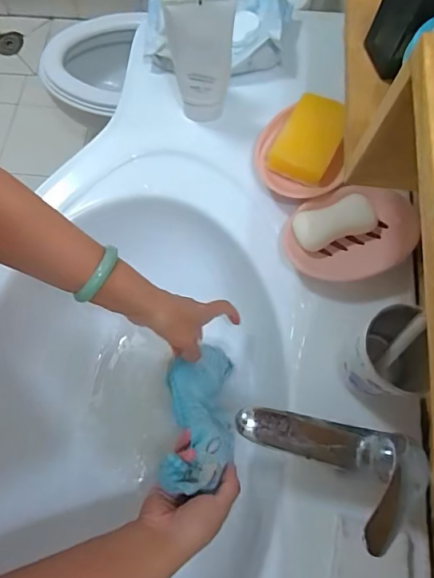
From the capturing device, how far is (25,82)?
162.6 centimetres

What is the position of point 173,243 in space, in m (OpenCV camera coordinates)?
(-0.061, -0.065, 0.618)

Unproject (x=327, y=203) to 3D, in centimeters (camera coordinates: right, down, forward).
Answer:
(12.3, -10.0, 52.8)

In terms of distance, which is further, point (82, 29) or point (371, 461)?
point (82, 29)

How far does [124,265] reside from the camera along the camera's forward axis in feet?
1.526

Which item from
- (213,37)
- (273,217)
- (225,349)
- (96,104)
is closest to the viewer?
(213,37)

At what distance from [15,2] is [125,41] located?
743 mm

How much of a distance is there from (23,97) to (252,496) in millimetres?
1585

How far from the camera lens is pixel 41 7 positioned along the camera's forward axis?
63.80 inches

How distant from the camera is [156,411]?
619mm

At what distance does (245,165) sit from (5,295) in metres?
0.349

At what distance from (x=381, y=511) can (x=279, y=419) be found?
102 mm

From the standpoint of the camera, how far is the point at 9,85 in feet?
5.297

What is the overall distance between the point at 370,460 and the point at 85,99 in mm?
1081

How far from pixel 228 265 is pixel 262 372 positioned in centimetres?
14.5

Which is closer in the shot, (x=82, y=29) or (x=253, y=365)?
(x=253, y=365)

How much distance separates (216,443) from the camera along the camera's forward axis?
50.2cm

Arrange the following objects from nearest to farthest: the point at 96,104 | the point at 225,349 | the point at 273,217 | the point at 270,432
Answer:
the point at 270,432 < the point at 273,217 < the point at 225,349 < the point at 96,104

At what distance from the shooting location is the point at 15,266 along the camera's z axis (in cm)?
42.8

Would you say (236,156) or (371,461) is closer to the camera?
(371,461)

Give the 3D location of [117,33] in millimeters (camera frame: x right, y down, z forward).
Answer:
(-285, -726, 1215)

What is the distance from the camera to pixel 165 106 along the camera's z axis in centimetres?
62.2

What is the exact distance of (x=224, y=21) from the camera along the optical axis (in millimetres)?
481
